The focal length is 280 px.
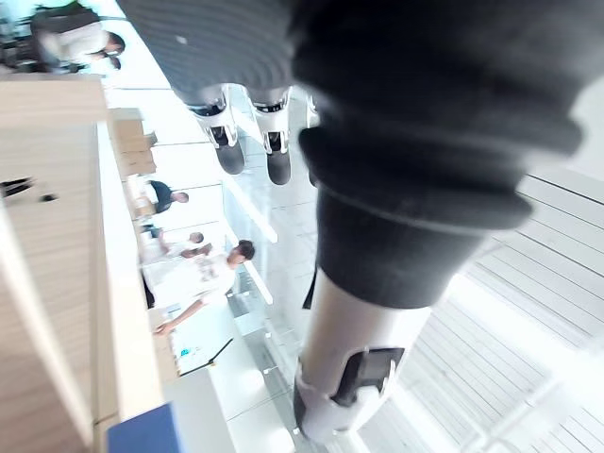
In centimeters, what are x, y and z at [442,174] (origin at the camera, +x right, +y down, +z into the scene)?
(4.4, -2.0, 9.7)

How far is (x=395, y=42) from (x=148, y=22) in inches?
2.56

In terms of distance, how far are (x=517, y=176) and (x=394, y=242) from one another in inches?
1.77

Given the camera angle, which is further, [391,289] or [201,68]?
[391,289]

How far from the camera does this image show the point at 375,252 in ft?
0.364

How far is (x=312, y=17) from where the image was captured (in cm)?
6.0

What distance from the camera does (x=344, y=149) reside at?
7.1 centimetres

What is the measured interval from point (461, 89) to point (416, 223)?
1.61 inches

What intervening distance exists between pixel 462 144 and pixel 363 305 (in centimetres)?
7.7

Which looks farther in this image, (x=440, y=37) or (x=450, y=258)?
(x=450, y=258)

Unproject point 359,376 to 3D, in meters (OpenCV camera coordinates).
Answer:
(0.027, 0.079, 0.160)

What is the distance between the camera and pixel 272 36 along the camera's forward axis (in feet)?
0.226

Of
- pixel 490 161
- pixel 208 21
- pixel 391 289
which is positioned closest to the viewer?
pixel 208 21

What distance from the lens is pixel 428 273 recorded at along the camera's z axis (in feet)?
0.377

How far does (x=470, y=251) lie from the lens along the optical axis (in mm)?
109

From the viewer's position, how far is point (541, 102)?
0.188 ft

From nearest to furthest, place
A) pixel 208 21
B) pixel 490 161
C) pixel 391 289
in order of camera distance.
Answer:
pixel 208 21 → pixel 490 161 → pixel 391 289

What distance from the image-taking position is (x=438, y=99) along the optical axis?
0.080 metres

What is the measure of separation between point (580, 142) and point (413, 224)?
46 millimetres

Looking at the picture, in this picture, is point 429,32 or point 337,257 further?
point 337,257

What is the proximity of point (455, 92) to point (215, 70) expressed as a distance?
0.225 feet

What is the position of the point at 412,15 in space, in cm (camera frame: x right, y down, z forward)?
(2.6, -5.6, 7.3)

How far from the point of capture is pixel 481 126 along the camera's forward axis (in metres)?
0.080
